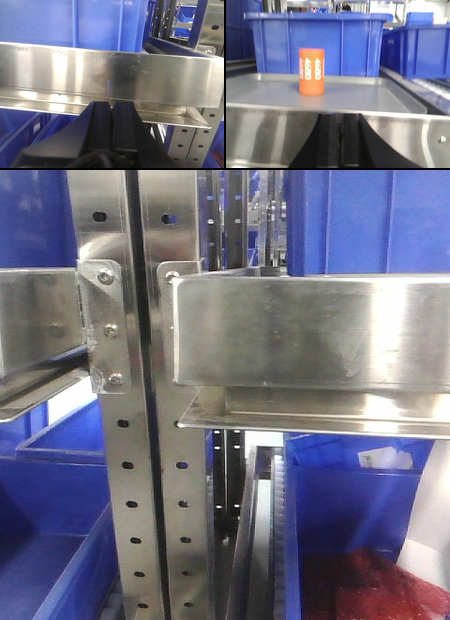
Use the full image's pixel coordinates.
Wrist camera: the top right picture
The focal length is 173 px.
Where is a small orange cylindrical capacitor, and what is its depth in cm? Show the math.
Position in the image: (311, 72)
Opposite edges: (311, 48), (311, 95)
Apparent span = 95 - 48 = 47 px
Actual span ~ 8.3 cm
Depth = focal length * actual span / apparent span = 173 * 8.3 / 47 = 30.6 cm
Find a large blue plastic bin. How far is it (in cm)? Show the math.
Position in the image: (317, 42)
Opposite edges: (254, 40), (381, 45)
Apparent span = sqrt((381 - 254)**2 + (45 - 40)**2) = 127 px
Actual span ~ 32.6 cm
Depth = focal length * actual span / apparent span = 173 * 32.6 / 127 = 44.4 cm
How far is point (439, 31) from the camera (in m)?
0.528
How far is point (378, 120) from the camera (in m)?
0.166
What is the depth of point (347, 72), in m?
0.453
